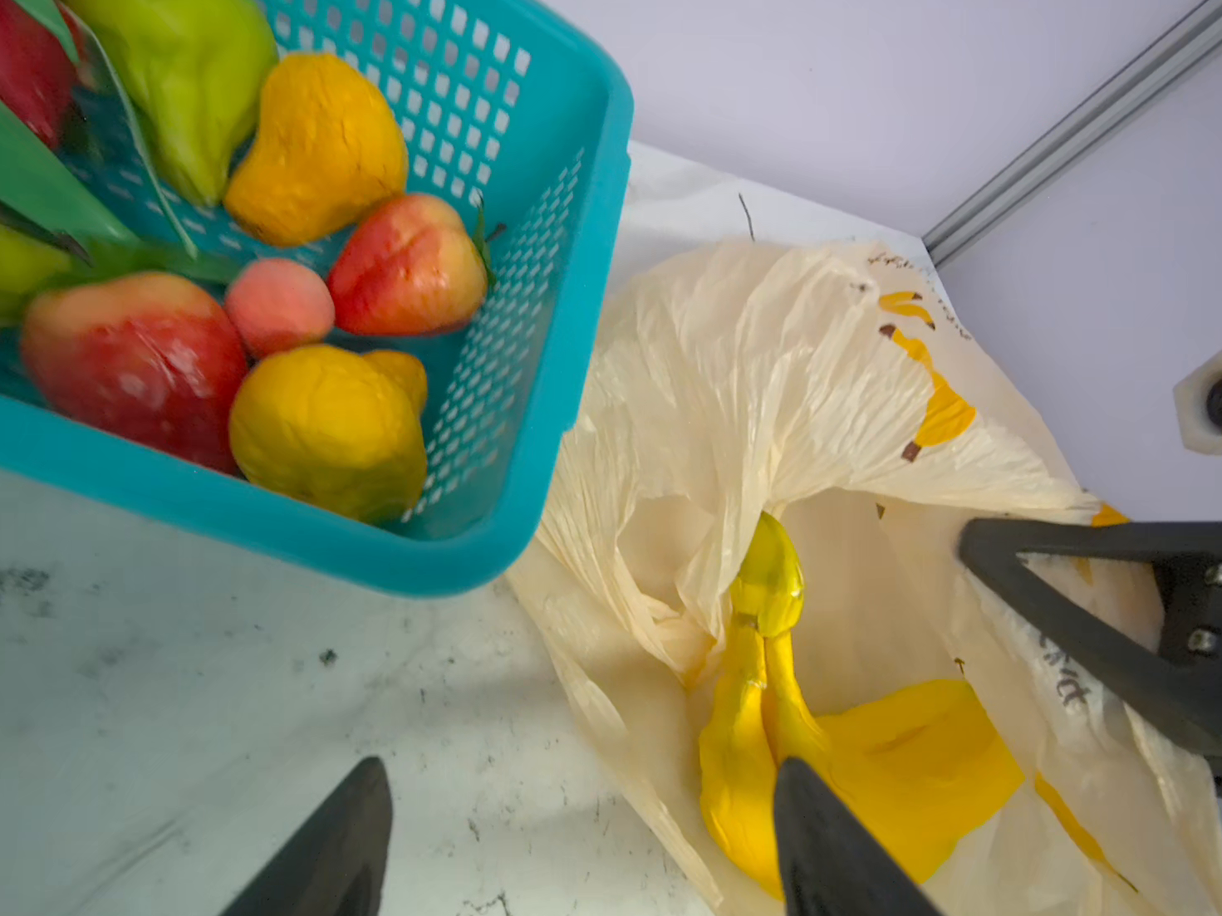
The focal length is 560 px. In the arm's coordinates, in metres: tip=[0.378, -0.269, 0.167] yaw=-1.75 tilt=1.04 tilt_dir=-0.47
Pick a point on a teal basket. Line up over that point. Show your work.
Teal basket: pixel (506, 94)
Spot straight below the gripper: (409, 806)
Error right in the picture ~ -0.011 m, ignoring height (the point only appears right of the landing spot because of the viewpoint)
Error up in the picture ~ 0.293 m
Picture right, in the arm's axes = (cos(yaw), sin(yaw)) = (cos(-1.75), sin(-1.75)) = (-0.178, -0.984)
Picture up, in the arm's axes = (-sin(yaw), cos(yaw)) = (0.984, -0.178)
Move = error right * picture right + error up * picture up = -0.011 * (-0.178, -0.984) + 0.293 * (0.984, -0.178) = (0.290, -0.041) m
Target = tip + move = (0.378, -0.269) + (0.290, -0.041) = (0.668, -0.310) m
Distance to move = sqrt(0.290**2 + (-0.041)**2) = 0.293 m
Lined up before moving (within 0.02 m)? 0.293 >= 0.02, so no
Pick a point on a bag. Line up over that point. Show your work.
Bag: pixel (794, 388)
Spot straight below the gripper: (409, 806)
Error right in the picture ~ 0.086 m
Error up in the picture ~ 0.115 m
Picture right, in the arm's axes = (cos(yaw), sin(yaw)) = (cos(-1.75), sin(-1.75)) = (-0.178, -0.984)
Picture up, in the arm's axes = (-sin(yaw), cos(yaw)) = (0.984, -0.178)
Move = error right * picture right + error up * picture up = 0.086 * (-0.178, -0.984) + 0.115 * (0.984, -0.178) = (0.098, -0.105) m
Target = tip + move = (0.378, -0.269) + (0.098, -0.105) = (0.476, -0.374) m
Distance to move = sqrt(0.098**2 + (-0.105)**2) = 0.144 m
Lined up before moving (within 0.02 m)? 0.144 >= 0.02, so no
